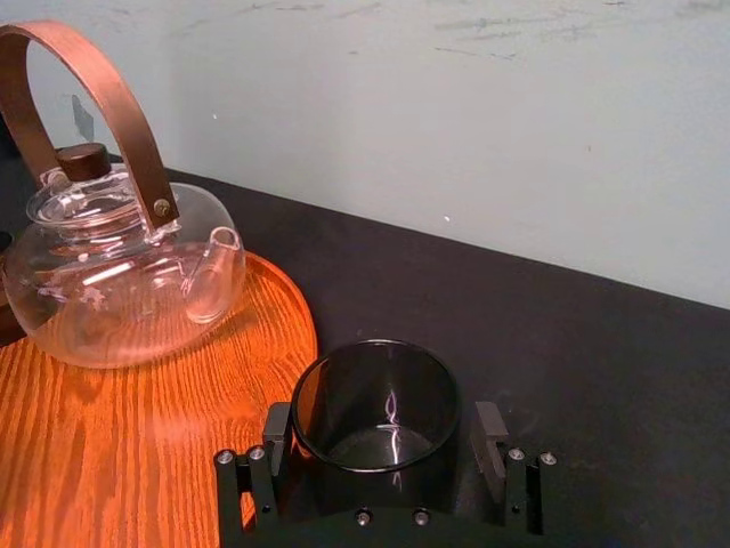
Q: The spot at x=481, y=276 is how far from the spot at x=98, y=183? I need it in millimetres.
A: Approximately 269 millimetres.
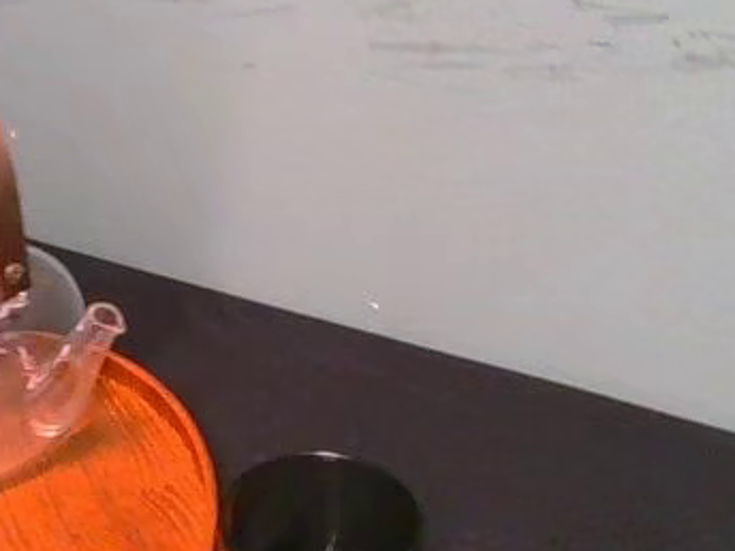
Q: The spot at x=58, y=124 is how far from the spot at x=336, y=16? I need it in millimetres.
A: Approximately 237 millimetres.
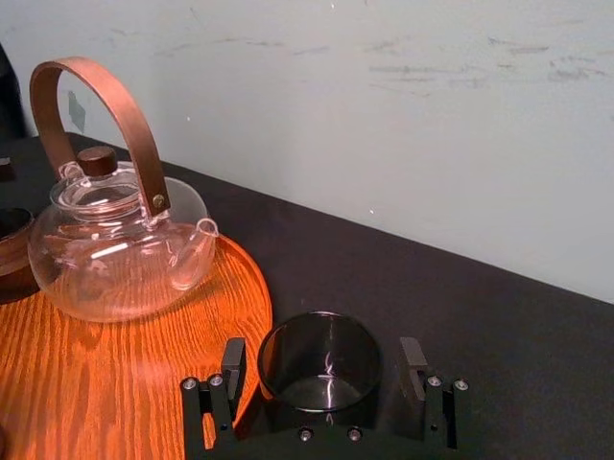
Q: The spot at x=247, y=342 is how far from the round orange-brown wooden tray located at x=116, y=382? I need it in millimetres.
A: Approximately 92 millimetres.
